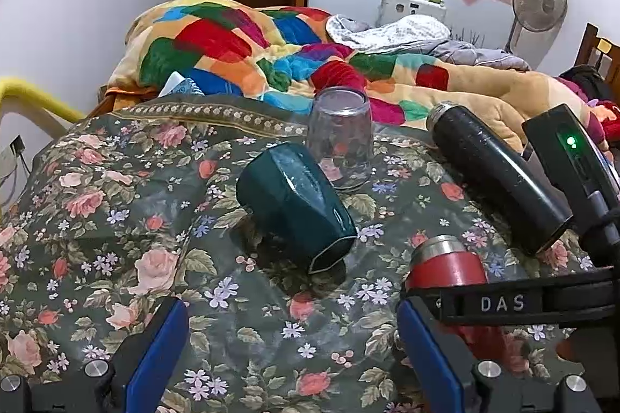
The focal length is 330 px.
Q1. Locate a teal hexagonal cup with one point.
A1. (296, 205)

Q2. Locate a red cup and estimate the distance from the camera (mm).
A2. (446, 265), 199 mm

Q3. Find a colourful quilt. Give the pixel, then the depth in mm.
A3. (239, 42), 677 mm

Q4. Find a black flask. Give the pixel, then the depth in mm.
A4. (497, 179), 287 mm

